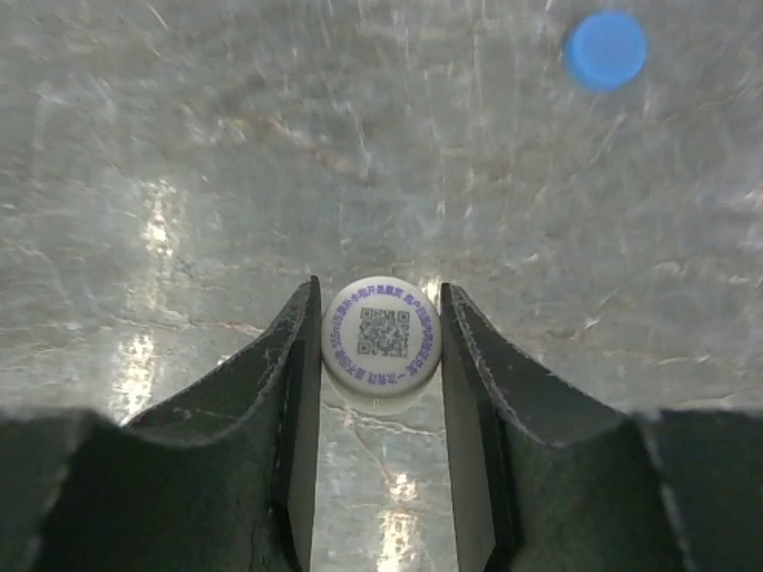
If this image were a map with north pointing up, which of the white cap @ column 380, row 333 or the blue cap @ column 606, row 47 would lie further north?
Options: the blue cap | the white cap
the blue cap
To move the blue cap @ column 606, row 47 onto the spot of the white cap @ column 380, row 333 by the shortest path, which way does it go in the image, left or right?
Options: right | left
left
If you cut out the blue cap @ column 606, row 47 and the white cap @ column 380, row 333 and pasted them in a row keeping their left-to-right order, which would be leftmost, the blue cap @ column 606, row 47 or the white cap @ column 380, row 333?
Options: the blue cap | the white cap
the white cap
